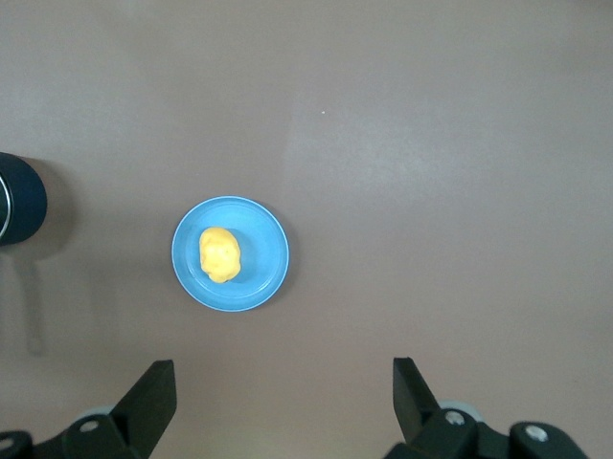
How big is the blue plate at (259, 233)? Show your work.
True size: about 19.7 cm
Edge pixels: (171, 253), (288, 253)
Size in the image = 288 - 171 = 117 px
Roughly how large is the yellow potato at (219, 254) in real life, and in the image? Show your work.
True size: about 8.8 cm
Edge pixels: (219, 228), (219, 282)
Size in the image = 282 - 228 = 54 px
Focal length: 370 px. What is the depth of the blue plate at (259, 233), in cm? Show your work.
Distance = focal length * true size / size in the image = 370 * 19.7 / 117 = 62.3 cm
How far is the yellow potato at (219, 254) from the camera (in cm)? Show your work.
Distance = focal length * true size / size in the image = 370 * 8.8 / 54 = 60.3 cm
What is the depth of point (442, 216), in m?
0.628
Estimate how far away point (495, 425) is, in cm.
67.2
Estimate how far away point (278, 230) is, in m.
0.620
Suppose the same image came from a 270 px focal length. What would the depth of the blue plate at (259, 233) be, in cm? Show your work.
Distance = focal length * true size / size in the image = 270 * 19.7 / 117 = 45.5 cm
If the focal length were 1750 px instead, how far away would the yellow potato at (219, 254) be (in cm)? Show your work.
Distance = focal length * true size / size in the image = 1750 * 8.8 / 54 = 285.2 cm
